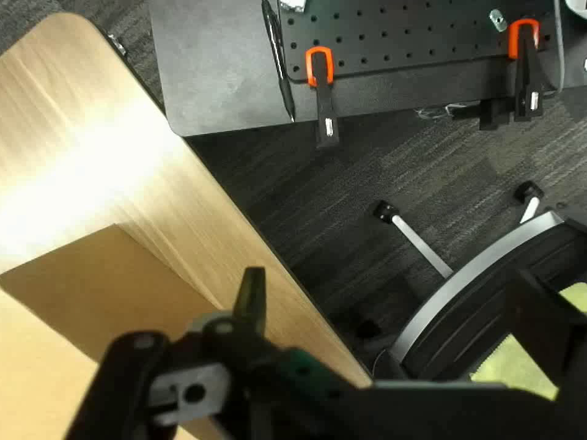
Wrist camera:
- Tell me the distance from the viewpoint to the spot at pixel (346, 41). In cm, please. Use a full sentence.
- The camera sees the spot at pixel (346, 41) at a depth of 52.3 cm.
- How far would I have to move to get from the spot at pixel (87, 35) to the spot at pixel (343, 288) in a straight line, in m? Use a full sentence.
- The segment joining the spot at pixel (87, 35) and the spot at pixel (343, 288) has a length of 1.095 m.
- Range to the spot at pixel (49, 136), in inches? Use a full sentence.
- The distance between the lens and the spot at pixel (49, 136) is 24.7 in.
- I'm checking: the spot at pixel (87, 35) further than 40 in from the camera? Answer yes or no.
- No.
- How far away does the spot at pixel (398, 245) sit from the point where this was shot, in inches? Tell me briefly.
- The depth of the spot at pixel (398, 245) is 57.3 in.
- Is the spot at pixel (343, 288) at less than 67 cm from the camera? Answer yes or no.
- No.
